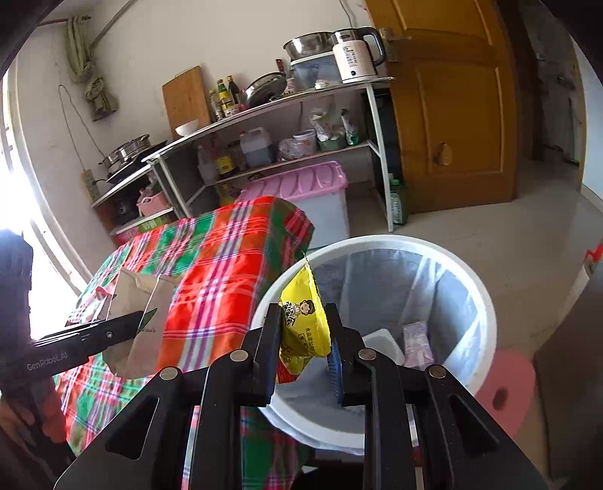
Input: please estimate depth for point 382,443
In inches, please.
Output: 1.6 inches.
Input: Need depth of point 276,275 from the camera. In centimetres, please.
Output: 35.1 centimetres.
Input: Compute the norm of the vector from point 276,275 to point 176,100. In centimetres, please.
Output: 141.6 centimetres.
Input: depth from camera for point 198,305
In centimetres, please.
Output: 27.8 centimetres.
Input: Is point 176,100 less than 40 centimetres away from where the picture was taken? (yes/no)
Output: No.
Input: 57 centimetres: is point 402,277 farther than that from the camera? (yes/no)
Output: No.
